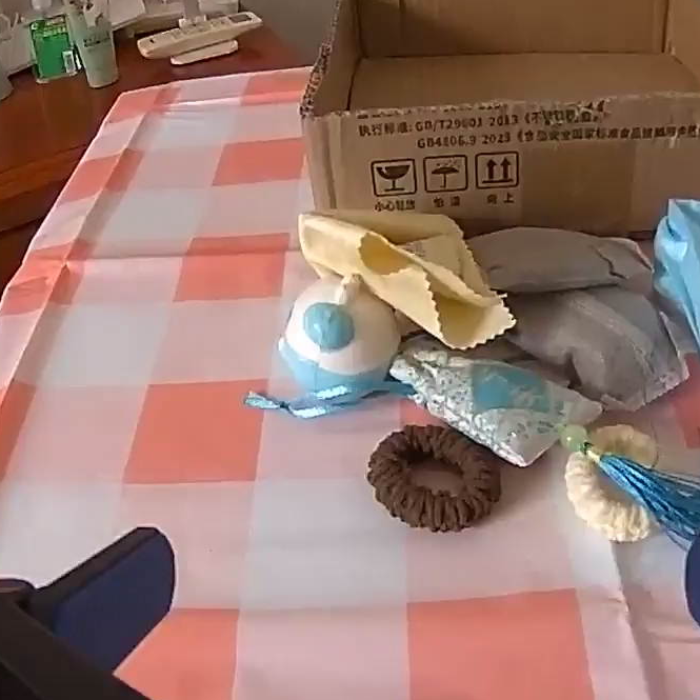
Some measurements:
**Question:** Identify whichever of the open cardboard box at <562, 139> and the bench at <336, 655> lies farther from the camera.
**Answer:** open cardboard box

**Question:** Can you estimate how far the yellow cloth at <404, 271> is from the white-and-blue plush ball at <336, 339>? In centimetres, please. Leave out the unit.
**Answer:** 3.6

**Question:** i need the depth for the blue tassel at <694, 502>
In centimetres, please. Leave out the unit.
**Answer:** 25.9

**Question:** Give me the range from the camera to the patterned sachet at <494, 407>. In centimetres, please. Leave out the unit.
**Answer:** 27.6

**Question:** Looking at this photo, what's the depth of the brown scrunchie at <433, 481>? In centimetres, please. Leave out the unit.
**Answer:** 28.1

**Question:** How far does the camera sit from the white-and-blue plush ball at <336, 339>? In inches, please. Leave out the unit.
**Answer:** 11.4

